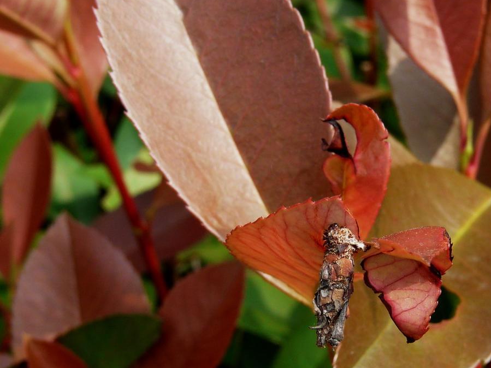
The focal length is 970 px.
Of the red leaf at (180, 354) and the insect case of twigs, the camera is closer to the insect case of twigs.
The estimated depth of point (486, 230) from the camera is 19.7 cm.
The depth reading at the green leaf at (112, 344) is 23.6 cm.
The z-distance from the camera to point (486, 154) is 23.2 cm.
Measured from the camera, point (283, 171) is 18.5 cm away.
